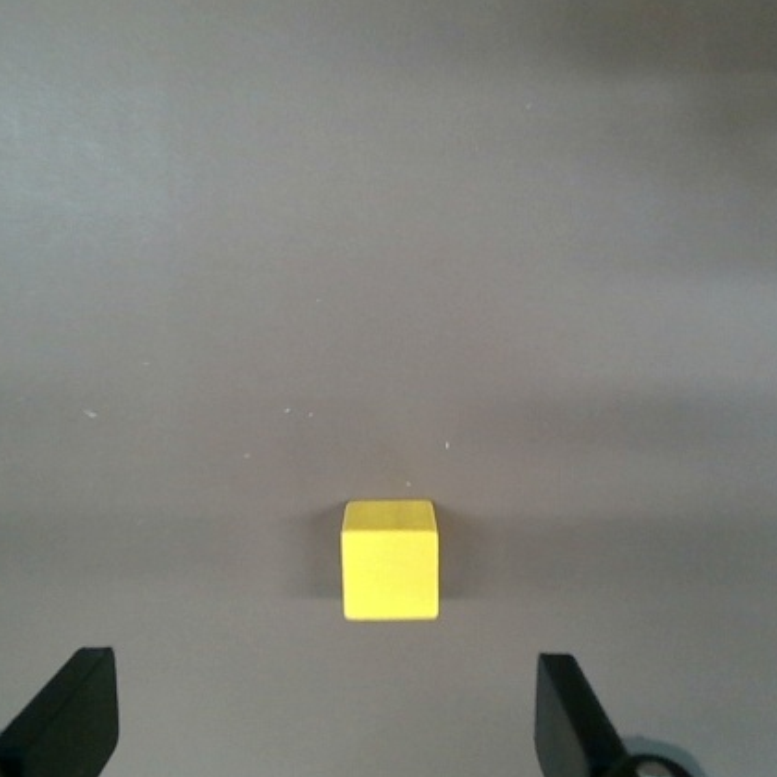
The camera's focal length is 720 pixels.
[INFO] the block lateral side: right
[INFO] estimated depth of the block: 14.3 inches
